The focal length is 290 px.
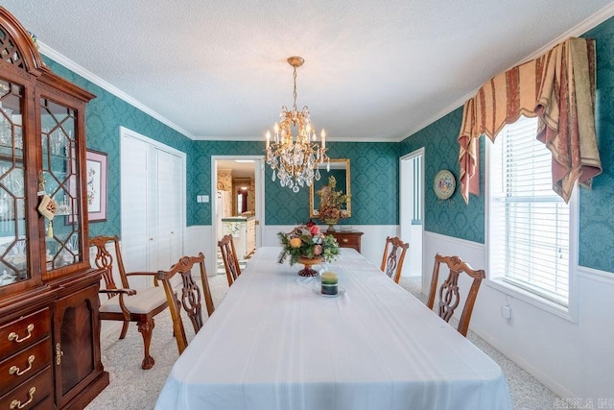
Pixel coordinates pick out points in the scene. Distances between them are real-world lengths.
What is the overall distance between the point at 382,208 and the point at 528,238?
270cm

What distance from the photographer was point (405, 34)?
187 centimetres

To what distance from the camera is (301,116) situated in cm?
243

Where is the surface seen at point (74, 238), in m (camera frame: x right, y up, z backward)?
(-1.50, -0.22, -1.86)

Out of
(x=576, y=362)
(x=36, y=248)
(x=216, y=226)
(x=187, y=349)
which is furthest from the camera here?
(x=216, y=226)

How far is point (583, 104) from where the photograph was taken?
1710 millimetres

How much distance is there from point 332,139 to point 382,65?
8.81 ft

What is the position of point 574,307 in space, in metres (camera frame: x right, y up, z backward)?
(1.71, -0.66, -1.86)

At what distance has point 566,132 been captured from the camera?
178 cm

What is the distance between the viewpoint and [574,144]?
172cm

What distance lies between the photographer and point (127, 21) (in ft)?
5.76

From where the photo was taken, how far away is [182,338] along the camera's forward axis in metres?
1.33

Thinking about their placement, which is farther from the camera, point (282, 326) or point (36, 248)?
point (36, 248)

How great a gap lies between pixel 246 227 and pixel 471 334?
4.78 m

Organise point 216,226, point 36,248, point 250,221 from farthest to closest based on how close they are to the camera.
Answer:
point 250,221 → point 216,226 → point 36,248

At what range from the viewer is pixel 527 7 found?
162cm

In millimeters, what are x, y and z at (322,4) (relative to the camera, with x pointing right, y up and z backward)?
(87, 1103, -1593)

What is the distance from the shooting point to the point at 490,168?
105 inches

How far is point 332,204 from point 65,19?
3841mm

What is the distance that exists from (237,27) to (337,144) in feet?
11.0

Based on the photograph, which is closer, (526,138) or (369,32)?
(369,32)

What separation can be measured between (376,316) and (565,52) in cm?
198

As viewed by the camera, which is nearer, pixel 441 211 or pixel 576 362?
pixel 576 362
